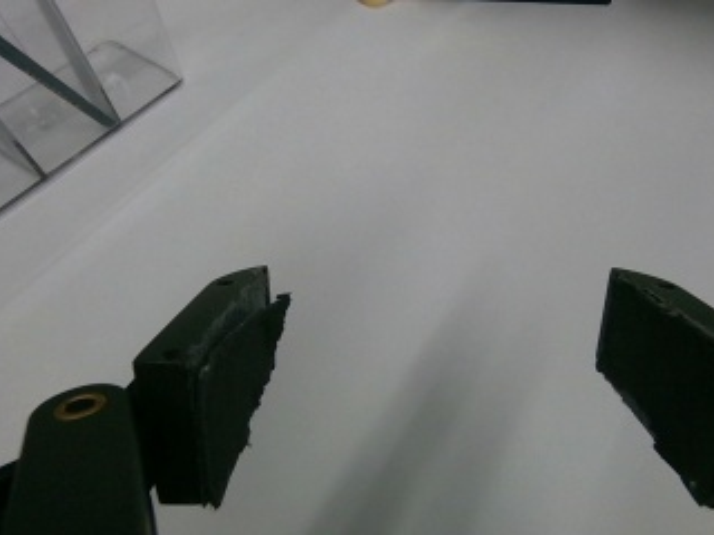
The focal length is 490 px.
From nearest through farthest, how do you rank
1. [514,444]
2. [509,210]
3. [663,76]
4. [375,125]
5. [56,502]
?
[56,502], [514,444], [509,210], [375,125], [663,76]

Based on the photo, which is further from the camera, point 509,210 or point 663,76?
point 663,76

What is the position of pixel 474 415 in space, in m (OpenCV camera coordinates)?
(0.042, 0.053, 0.170)

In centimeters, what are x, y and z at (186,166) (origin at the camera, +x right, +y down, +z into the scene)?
(-7.8, -4.7, 23.1)

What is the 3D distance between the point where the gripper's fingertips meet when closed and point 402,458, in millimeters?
77

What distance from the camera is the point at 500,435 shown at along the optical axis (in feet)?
0.55

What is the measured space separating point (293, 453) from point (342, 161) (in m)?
0.13

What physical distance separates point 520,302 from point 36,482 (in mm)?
171

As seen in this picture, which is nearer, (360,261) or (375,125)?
(360,261)

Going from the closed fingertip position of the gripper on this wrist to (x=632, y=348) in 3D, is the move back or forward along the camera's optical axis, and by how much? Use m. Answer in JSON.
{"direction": "back", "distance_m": 0.027}

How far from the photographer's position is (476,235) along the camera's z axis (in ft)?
0.69

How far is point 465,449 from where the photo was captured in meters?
0.17

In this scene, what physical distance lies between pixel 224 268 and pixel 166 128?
0.09 meters

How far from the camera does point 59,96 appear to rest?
0.21 metres

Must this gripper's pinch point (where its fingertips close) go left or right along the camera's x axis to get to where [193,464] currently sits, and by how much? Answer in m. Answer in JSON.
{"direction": "left", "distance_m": 0.042}

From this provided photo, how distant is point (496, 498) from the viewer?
15.7 cm

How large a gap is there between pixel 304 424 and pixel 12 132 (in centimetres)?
16.6

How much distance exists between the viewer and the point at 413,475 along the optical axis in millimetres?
161

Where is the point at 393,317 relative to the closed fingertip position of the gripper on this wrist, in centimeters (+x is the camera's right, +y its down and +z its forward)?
(-0.4, 1.2, 7.8)

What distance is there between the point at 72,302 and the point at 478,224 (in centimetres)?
16.8

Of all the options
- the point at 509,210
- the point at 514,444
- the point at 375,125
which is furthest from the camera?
the point at 375,125

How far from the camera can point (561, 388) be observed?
0.572ft

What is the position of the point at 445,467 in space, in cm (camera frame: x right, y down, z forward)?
(3.0, 6.8, 16.2)

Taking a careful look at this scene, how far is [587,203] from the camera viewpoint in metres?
0.22

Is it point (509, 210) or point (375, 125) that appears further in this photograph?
point (375, 125)

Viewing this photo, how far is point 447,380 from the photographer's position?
6.98 inches

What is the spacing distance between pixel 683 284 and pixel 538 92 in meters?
0.13
